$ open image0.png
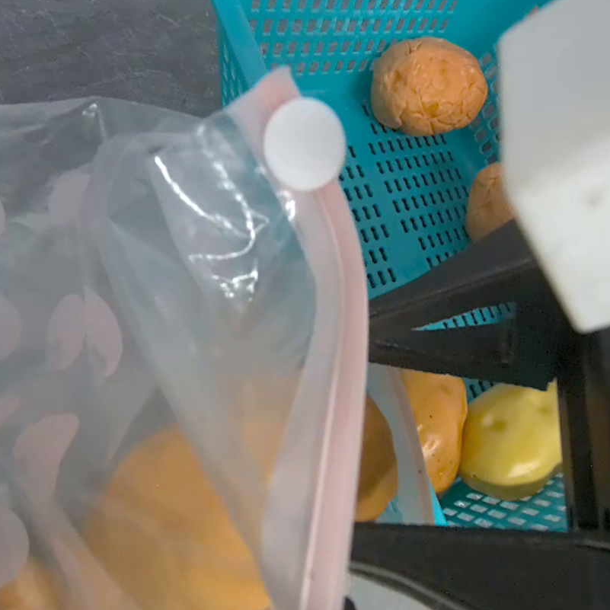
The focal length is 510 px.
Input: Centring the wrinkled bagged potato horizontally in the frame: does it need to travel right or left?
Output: left
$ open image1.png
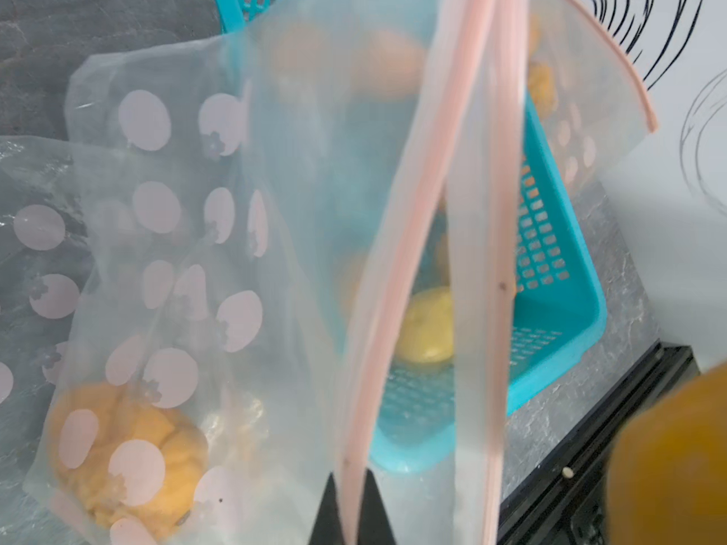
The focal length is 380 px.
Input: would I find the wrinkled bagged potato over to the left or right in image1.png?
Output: left
